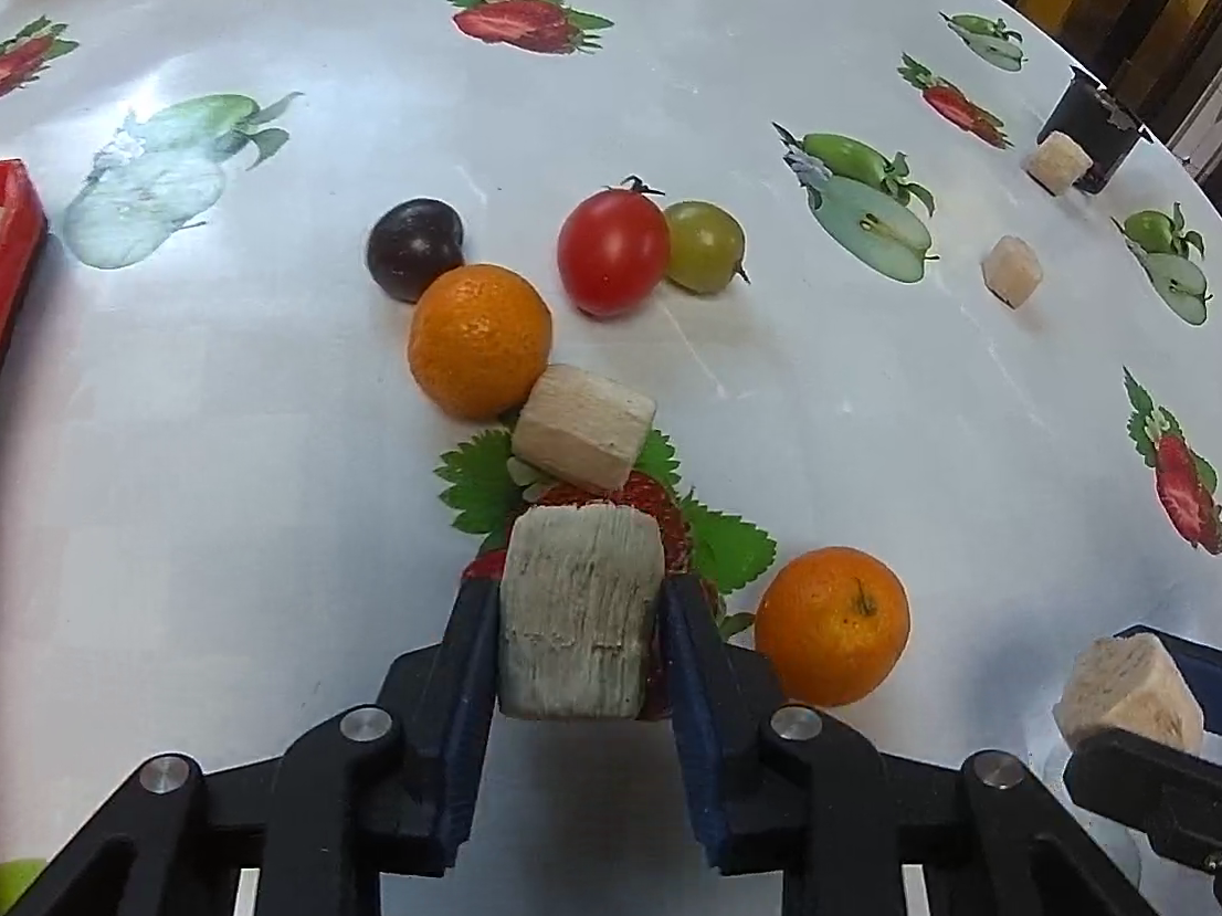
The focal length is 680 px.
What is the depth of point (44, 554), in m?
0.123
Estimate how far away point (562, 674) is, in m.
0.107
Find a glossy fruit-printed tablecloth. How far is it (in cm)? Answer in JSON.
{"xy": [889, 381], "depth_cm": 19.9}
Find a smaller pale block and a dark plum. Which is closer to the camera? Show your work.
Smaller pale block: at (582, 429), depth ~ 14.3 cm
Dark plum: at (414, 249), depth ~ 16.5 cm
Comparison: 14.3 < 16.5
Answer: smaller pale block
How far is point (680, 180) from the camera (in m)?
0.229
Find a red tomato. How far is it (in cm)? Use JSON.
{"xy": [613, 252], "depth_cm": 16.9}
